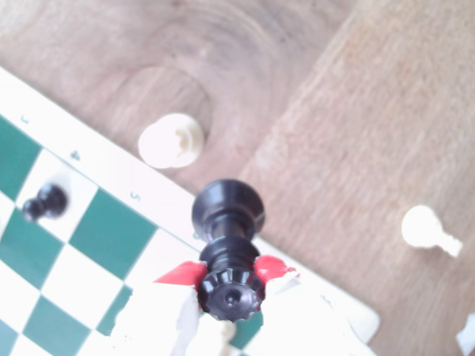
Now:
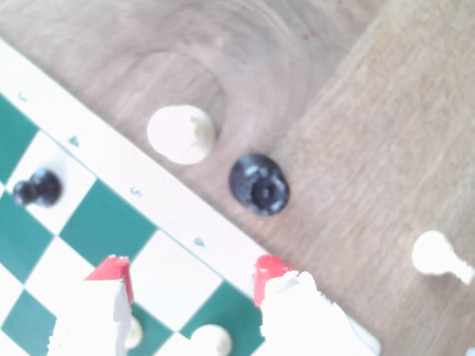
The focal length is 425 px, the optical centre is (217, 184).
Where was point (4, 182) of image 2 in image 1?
[14, 200]
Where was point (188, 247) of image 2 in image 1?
[187, 242]
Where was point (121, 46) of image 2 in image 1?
[110, 63]
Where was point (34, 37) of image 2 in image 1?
[29, 62]
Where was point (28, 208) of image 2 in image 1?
[38, 222]
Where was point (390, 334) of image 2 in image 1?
[387, 305]
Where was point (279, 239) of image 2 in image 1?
[271, 226]
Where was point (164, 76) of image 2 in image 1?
[153, 88]
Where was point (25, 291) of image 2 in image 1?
[42, 296]
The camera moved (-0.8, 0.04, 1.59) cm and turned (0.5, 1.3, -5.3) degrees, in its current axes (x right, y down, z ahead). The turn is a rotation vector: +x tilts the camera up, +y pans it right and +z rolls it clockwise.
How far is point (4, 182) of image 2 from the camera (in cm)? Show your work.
Same point in image 1: (14, 200)
Lens distortion: too large to triangulate
Estimated depth ≈ 19.4 cm
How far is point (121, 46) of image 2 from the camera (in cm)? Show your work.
Same point in image 1: (110, 63)
Lens distortion: too large to triangulate
Estimated depth ≈ 18.8 cm
